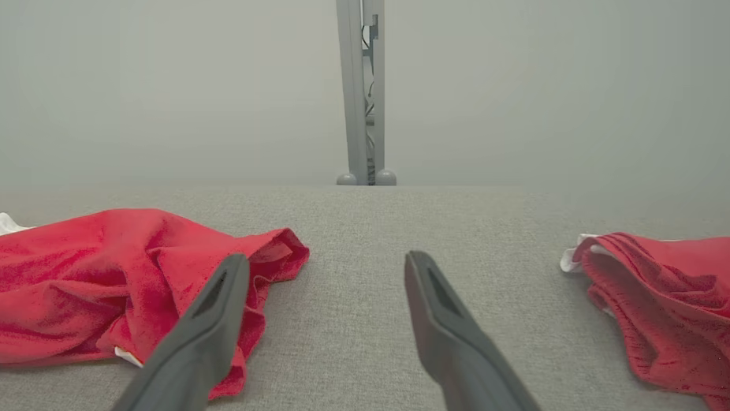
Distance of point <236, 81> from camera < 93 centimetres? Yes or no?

yes

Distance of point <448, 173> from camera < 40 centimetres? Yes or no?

no

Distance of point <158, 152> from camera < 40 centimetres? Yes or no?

no

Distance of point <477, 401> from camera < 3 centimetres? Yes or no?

no

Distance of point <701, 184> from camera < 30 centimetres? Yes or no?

no

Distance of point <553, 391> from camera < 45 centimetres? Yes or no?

yes

